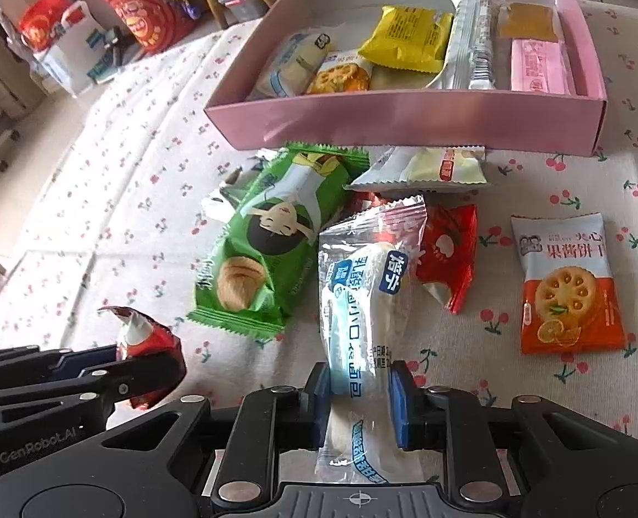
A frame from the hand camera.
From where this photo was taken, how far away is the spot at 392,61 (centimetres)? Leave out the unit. 26.3
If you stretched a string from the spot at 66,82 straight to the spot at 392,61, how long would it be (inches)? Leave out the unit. 71.9
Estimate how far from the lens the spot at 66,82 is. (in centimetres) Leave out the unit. 147.7
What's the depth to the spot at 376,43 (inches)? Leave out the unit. 10.3
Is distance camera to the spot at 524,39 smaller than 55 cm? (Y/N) Y.
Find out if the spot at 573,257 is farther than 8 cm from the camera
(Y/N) Y.
